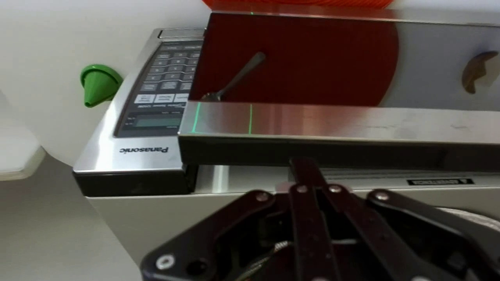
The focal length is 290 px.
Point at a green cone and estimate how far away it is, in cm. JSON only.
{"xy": [99, 86], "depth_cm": 47.6}
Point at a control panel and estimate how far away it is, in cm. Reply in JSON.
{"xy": [166, 74], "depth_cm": 32.5}
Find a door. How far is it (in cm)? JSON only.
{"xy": [340, 121], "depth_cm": 21.5}
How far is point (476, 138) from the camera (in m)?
0.211
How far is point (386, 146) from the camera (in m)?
0.207
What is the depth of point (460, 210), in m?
0.251
